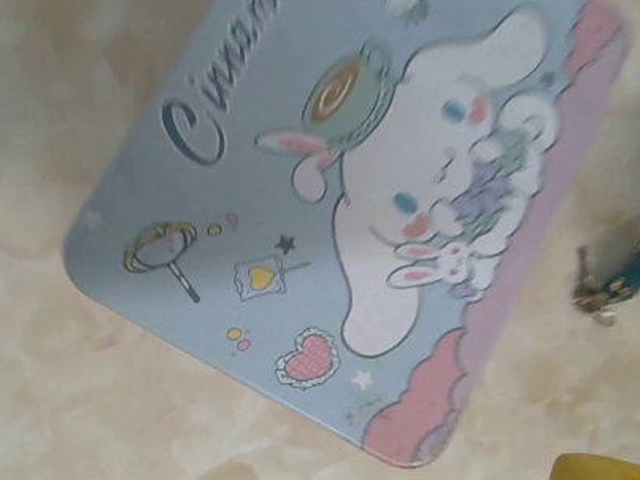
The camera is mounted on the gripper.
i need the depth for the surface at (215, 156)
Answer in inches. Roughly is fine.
7 inches
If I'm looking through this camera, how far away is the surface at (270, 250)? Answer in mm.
185 millimetres
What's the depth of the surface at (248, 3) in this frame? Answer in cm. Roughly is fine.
19 centimetres
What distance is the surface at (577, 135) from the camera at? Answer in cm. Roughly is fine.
22 centimetres
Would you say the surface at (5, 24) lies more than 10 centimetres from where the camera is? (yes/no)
yes
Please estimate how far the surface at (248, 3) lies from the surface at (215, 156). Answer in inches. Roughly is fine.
2 inches
